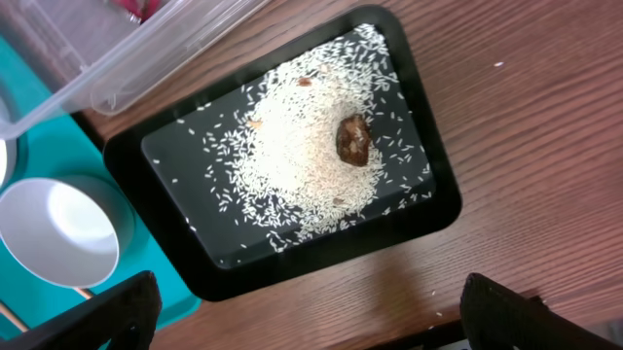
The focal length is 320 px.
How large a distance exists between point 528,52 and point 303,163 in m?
0.205

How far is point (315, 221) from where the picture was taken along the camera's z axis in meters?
0.317

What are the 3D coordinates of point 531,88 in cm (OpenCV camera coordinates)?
(18.4, -7.0, 25.8)

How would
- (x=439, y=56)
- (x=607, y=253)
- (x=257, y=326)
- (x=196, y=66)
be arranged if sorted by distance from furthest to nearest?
1. (x=257, y=326)
2. (x=607, y=253)
3. (x=196, y=66)
4. (x=439, y=56)

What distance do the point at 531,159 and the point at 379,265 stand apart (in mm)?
173

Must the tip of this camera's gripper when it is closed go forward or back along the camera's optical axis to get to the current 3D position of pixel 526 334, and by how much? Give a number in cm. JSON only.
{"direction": "back", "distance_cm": 2.7}

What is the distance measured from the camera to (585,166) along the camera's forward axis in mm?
274

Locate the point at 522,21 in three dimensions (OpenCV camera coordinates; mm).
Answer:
(165, -118, 242)

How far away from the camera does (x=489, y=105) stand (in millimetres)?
266

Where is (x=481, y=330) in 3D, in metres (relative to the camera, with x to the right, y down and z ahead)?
(0.047, 0.042, 0.084)

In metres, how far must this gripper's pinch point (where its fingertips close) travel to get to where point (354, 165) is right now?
0.181

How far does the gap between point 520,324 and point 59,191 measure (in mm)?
396

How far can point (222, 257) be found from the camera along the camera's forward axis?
34.6 centimetres

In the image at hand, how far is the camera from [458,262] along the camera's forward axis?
321 mm

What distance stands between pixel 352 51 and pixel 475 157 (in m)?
0.145

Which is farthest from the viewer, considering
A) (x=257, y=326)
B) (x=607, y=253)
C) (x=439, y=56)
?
(x=257, y=326)

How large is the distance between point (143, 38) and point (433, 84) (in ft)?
0.712

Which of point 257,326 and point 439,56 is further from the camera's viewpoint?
point 257,326

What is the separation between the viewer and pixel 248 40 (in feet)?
0.878

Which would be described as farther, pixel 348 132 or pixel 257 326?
pixel 257 326

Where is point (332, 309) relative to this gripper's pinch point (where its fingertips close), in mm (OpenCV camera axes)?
(27, 120, 264)

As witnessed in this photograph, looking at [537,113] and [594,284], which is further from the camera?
[594,284]

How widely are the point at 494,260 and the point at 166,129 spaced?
34.8cm

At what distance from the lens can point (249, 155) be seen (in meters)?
0.300

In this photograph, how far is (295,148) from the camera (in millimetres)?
291

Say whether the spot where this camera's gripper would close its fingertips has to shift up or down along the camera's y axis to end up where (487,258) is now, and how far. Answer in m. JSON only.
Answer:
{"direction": "down", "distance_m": 0.050}

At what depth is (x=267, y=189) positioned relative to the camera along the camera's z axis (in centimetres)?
31.0
